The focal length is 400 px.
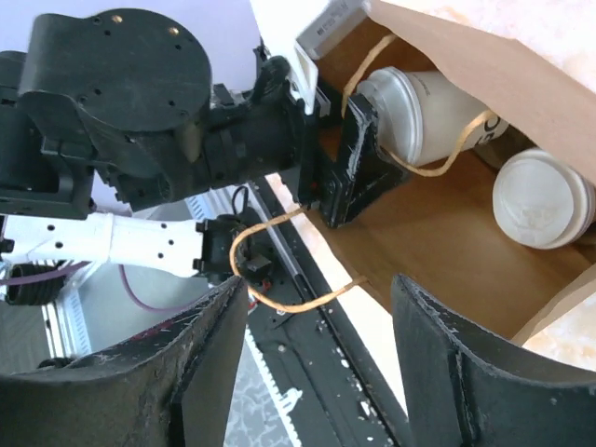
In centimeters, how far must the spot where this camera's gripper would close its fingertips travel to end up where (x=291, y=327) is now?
45.7

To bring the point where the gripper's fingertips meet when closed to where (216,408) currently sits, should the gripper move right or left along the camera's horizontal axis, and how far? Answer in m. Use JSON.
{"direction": "left", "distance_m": 0.029}

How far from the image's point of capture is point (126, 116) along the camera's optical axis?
15.8 centimetres

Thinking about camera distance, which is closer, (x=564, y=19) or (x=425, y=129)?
(x=425, y=129)

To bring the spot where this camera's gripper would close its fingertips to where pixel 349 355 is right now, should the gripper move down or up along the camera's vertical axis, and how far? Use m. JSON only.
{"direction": "down", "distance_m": 0.155}

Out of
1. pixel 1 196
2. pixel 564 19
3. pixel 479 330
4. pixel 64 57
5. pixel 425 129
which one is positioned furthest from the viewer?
pixel 564 19

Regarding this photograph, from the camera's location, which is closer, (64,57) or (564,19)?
(64,57)

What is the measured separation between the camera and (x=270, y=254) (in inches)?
24.69

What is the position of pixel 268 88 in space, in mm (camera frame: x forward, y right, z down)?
(244, -17, -81)

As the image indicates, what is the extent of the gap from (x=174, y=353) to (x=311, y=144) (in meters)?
0.19

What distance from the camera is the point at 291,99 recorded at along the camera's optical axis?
23.9 cm

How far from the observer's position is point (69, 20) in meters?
0.16

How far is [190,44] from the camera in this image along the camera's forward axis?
0.17 metres

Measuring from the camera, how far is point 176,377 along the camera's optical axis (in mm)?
78

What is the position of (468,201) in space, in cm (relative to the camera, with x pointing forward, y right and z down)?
(38.5, 16.9, -2.2)

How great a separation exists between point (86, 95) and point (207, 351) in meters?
0.11

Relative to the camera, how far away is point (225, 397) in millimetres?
115

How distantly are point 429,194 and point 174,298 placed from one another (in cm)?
52.3

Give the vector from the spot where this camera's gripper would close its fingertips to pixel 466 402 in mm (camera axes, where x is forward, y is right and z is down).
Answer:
(-80, 22, 10)

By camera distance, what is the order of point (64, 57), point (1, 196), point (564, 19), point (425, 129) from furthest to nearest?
point (564, 19) → point (425, 129) → point (1, 196) → point (64, 57)

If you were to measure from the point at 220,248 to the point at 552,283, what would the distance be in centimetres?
36.9

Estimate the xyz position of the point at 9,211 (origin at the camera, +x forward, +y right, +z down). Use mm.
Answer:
(238, -162, -7)

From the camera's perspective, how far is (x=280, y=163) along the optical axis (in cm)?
26.5

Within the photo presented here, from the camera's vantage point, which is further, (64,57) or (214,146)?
(214,146)

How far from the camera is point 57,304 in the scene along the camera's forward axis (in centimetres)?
93.5

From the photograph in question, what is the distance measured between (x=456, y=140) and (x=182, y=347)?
29.1 centimetres

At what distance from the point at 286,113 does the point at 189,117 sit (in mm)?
96
